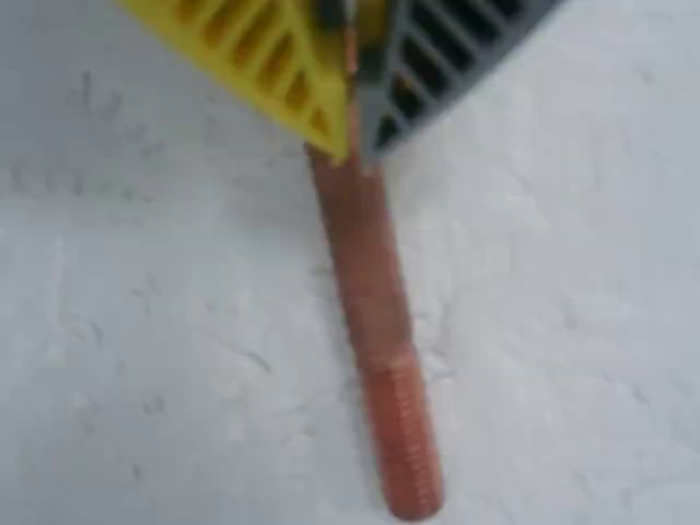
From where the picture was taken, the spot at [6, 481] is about 151 mm away.
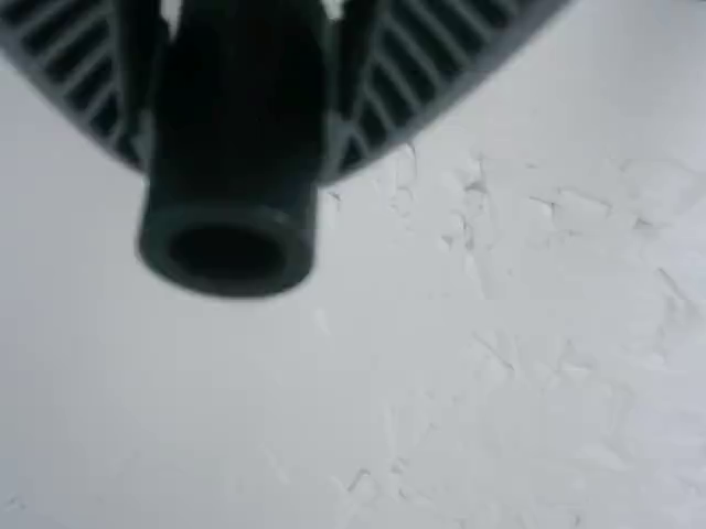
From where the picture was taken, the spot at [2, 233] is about 229 mm away.
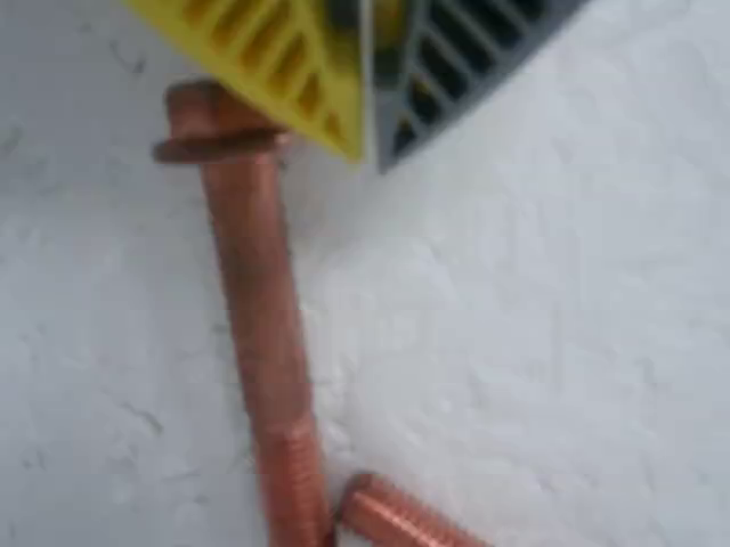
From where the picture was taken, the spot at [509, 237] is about 126 mm away.
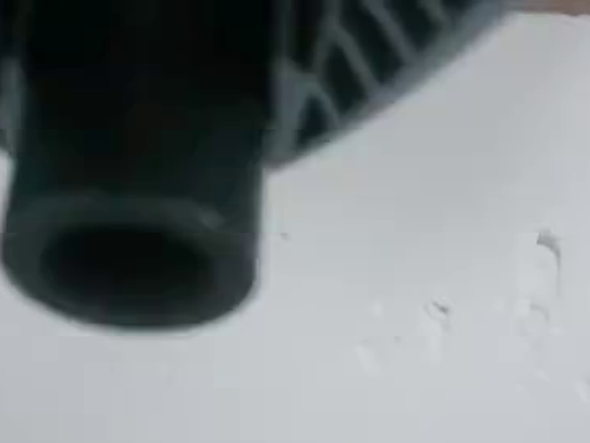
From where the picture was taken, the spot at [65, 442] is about 246 mm away.
